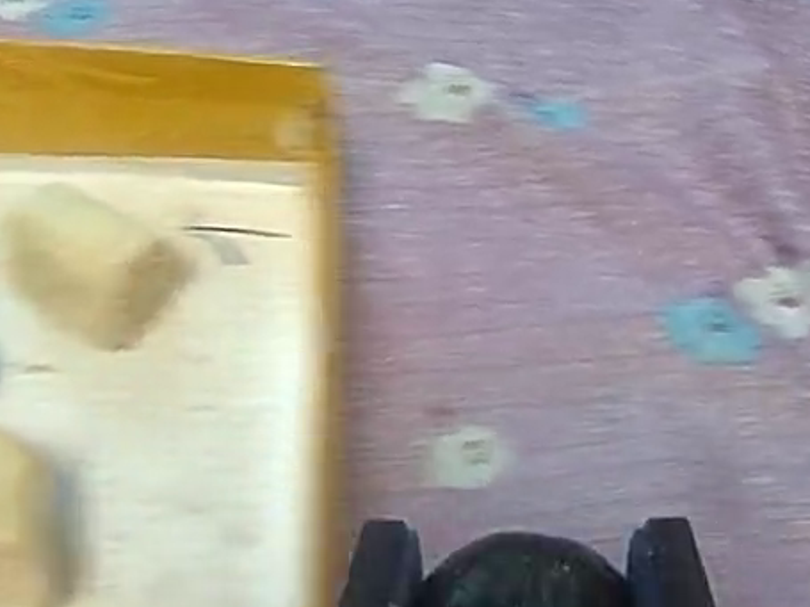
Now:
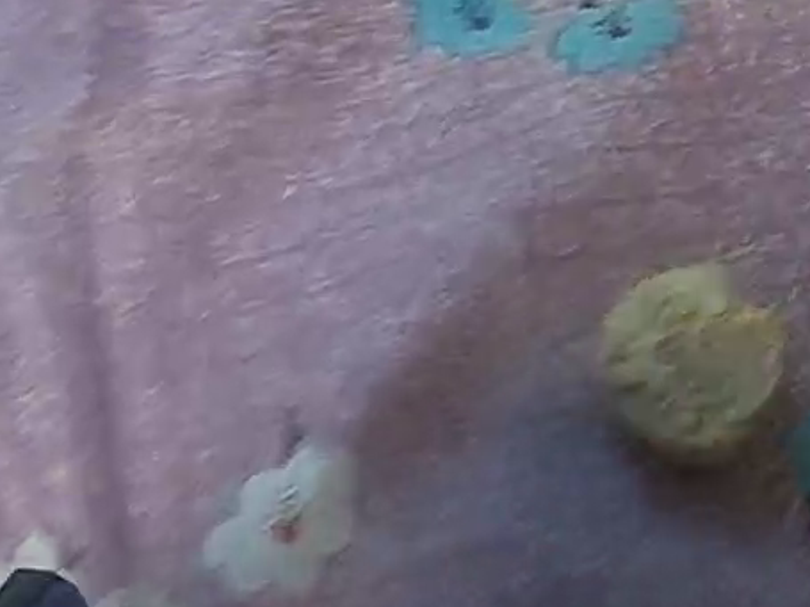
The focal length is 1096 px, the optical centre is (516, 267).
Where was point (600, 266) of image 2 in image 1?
out of view
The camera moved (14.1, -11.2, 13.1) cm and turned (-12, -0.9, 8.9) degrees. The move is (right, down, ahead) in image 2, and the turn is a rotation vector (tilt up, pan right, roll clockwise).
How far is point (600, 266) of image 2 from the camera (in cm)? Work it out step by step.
Same point in image 1: out of view, so can't triangulate
Depth ≈ 17.5 cm
